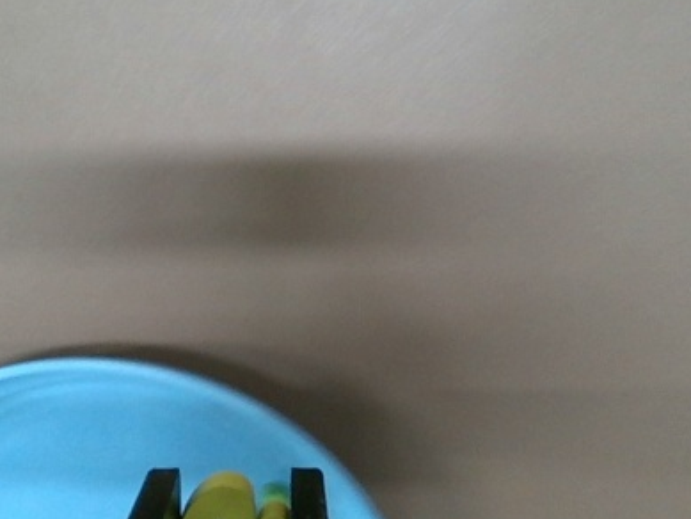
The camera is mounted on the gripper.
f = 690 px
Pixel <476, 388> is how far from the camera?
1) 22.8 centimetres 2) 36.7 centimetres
1
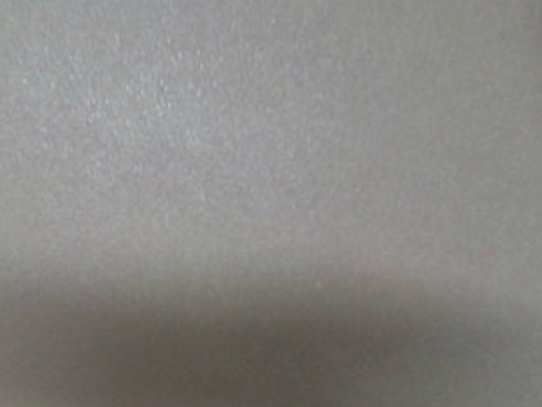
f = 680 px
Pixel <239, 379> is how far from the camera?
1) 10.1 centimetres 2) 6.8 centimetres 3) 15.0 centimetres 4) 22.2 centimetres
3
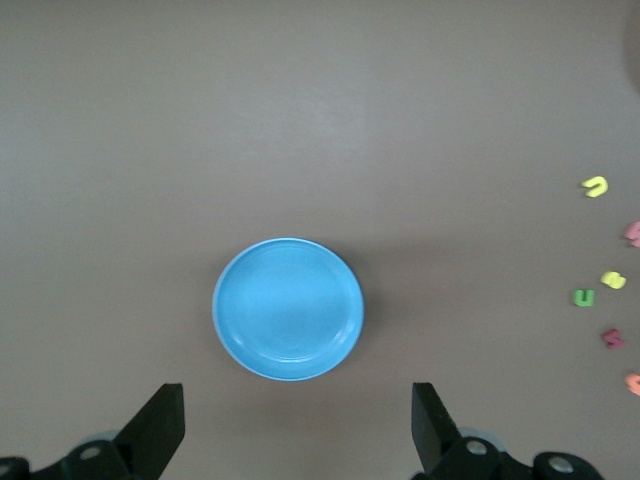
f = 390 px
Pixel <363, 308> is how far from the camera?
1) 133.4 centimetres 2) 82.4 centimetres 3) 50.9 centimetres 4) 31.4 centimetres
3
